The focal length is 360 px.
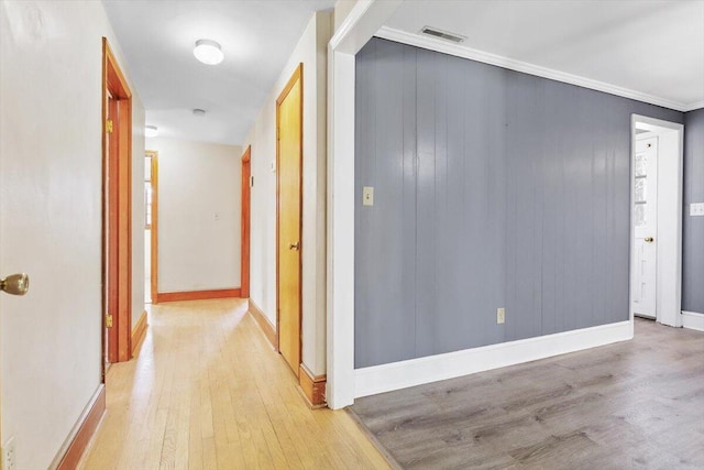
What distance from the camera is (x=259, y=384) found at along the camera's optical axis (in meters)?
2.44

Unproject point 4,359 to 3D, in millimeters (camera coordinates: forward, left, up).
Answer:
(1040, 992, -355)

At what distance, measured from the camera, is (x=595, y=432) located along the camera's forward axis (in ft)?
6.20

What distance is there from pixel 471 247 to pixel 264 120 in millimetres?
2421

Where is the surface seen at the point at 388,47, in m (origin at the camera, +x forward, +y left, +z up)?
(2.37, -0.24, 1.22)

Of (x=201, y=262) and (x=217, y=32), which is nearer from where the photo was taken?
(x=217, y=32)

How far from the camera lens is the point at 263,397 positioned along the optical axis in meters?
2.25

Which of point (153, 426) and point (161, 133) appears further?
point (161, 133)

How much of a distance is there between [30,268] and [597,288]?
3926mm

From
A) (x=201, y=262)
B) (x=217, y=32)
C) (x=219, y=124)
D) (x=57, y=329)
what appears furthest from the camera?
(x=201, y=262)

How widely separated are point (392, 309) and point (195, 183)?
4.08 m

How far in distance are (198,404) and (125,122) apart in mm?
2233

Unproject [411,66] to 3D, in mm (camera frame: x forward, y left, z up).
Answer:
(2438, -401, 1127)

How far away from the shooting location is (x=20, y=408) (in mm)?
1139

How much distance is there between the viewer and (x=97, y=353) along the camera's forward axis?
6.60 ft

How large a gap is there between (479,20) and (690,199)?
344 centimetres

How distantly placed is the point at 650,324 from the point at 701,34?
3.02 meters

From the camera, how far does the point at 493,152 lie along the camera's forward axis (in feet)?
9.04

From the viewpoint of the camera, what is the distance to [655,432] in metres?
1.89

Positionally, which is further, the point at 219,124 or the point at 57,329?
the point at 219,124

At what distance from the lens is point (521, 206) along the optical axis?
2.88 metres

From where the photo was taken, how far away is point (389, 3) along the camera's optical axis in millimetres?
1642

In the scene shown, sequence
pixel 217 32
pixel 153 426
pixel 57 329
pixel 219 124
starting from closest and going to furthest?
pixel 57 329 < pixel 153 426 < pixel 217 32 < pixel 219 124
